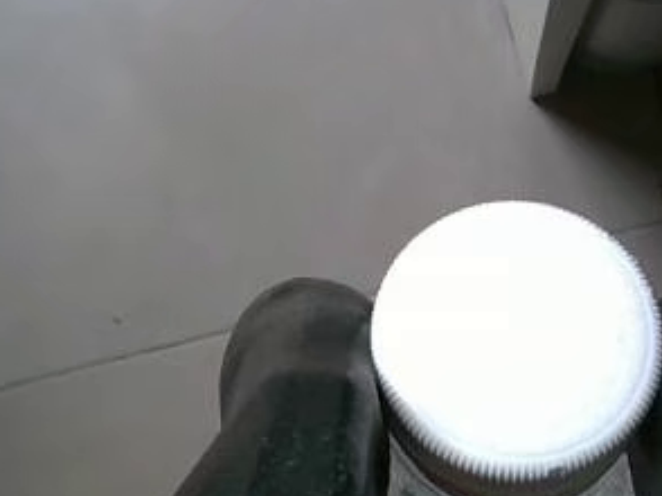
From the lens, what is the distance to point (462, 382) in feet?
0.264

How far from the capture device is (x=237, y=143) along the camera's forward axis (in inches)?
26.18

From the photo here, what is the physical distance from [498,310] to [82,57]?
65.1 centimetres

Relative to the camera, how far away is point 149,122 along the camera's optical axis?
26.78 inches

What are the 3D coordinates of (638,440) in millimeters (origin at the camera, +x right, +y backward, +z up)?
(29, -84, -18)

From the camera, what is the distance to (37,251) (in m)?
0.709

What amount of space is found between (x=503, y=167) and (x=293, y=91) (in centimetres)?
15.7

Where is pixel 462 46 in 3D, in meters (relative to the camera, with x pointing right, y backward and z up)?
(0.091, -0.624, 0.138)

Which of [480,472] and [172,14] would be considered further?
[172,14]

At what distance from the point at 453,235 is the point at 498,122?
1.795 feet

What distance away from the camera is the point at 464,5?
2.040 ft

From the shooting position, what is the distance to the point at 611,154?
605 mm

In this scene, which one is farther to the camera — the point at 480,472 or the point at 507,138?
the point at 507,138

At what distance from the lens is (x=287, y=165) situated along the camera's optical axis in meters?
0.657

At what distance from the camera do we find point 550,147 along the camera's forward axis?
2.013 ft

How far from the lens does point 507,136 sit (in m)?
0.619

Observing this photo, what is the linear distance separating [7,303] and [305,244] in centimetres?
23.7

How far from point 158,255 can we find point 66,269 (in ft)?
0.242

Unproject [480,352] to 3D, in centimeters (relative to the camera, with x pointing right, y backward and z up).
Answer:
(1.4, -8.2, -1.0)
